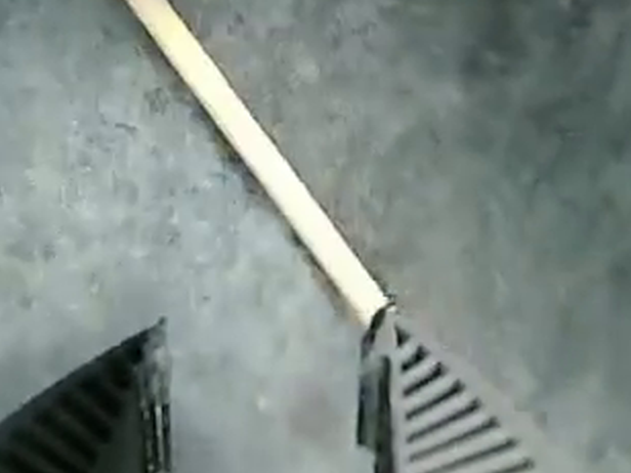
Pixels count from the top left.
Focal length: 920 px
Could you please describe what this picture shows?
A pale, thin stick lies diagonally on a mottled grey surface, with the two dark, ribbed fingers of a gripper visible at the bottom.
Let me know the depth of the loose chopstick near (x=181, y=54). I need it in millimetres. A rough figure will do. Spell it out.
One hundred fifty-six millimetres
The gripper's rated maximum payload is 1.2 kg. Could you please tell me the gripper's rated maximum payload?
The gripper's rated maximum payload is 1.2 kg.
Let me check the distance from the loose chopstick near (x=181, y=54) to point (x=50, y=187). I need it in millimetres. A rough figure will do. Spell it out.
Thirty-four millimetres
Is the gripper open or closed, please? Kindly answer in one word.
Open
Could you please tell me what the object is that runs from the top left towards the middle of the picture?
A pale, thin stick
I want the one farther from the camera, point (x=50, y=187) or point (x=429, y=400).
Point (x=50, y=187)
